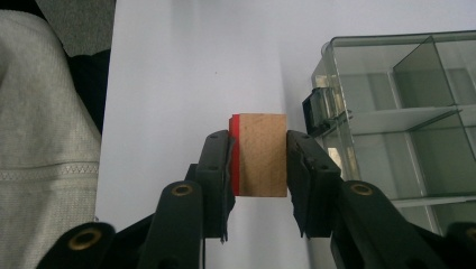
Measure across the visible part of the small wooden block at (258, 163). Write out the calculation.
Actual size ≈ 2.9 cm
Edge pixels: (258, 114), (259, 196)
Apparent size = √((259 − 258)² + (196 − 114)²) = 82 px
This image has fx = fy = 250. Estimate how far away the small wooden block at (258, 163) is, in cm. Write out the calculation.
Depth = focal length × actual size ÷ apparent size = 250 × 2.9 ÷ 82 = 8.8 cm
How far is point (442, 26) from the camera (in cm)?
20.1
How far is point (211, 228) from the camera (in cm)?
7.2
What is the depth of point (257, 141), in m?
0.087
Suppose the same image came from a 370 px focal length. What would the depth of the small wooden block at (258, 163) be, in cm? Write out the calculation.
Depth = focal length × actual size ÷ apparent size = 370 × 2.9 ÷ 82 = 13.1 cm
